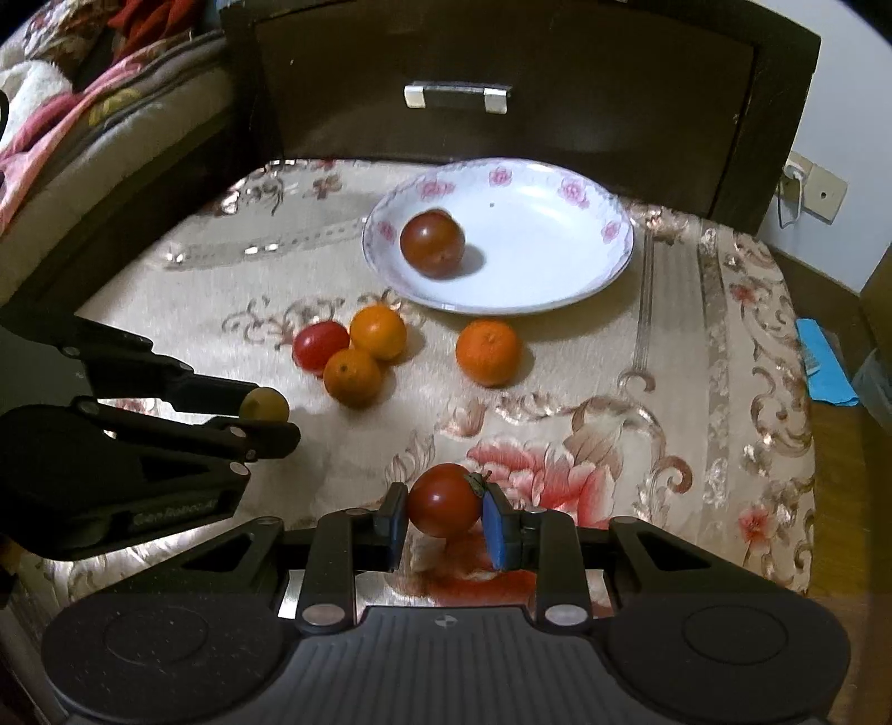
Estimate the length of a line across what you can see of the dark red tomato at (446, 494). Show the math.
Actual span ≈ 2.6 cm
Edge pixels: (438, 538), (453, 463)
Apparent span = √((453 - 438)² + (538 - 463)²) = 76 px
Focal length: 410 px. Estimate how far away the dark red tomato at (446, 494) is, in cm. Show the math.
Distance from the camera = focal length · actual span / apparent span = 410 · 2.6 / 76 = 14.0 cm
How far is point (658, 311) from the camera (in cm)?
24.2
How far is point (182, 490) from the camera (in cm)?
10.2
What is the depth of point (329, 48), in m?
0.272
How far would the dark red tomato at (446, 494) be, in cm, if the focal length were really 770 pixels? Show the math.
Distance from the camera = focal length · actual span / apparent span = 770 · 2.6 / 76 = 26.3 cm
